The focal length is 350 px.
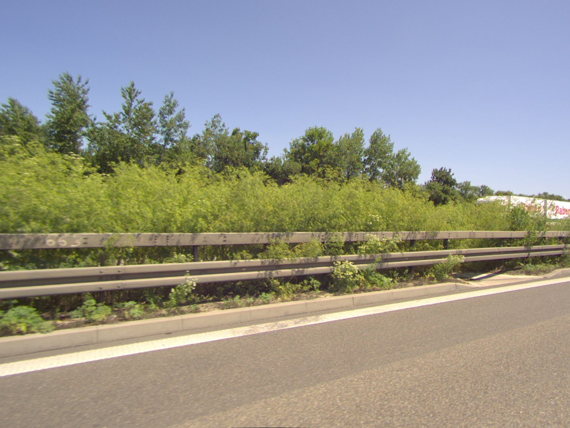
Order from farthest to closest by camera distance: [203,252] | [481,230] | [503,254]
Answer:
[503,254] → [481,230] → [203,252]

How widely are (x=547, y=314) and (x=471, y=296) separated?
1.26m

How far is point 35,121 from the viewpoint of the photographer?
26366mm

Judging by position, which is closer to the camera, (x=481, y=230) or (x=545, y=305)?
(x=545, y=305)

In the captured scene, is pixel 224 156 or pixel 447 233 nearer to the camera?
pixel 447 233

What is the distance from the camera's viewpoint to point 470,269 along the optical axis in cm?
1028

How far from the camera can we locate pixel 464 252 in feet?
30.0

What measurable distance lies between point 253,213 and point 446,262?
485cm

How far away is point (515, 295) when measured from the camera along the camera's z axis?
710 centimetres

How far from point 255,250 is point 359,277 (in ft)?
7.03

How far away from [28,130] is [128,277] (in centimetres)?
2804

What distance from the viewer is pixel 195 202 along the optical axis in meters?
5.97

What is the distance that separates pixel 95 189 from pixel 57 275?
126cm

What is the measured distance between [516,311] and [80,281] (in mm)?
6619

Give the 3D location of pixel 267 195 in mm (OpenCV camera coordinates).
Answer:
(-336, -326, 6631)

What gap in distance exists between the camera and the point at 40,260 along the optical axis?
4488 mm

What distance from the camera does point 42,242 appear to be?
4.34 metres

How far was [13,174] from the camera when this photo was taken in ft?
15.7

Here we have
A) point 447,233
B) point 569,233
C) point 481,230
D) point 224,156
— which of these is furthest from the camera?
point 224,156

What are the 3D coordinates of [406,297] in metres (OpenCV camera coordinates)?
(2.24, 1.49, 6.57)

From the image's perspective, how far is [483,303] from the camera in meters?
6.34

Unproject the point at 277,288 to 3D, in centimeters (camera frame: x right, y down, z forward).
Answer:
(-13, 123, 604)

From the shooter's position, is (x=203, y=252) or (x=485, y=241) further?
(x=485, y=241)
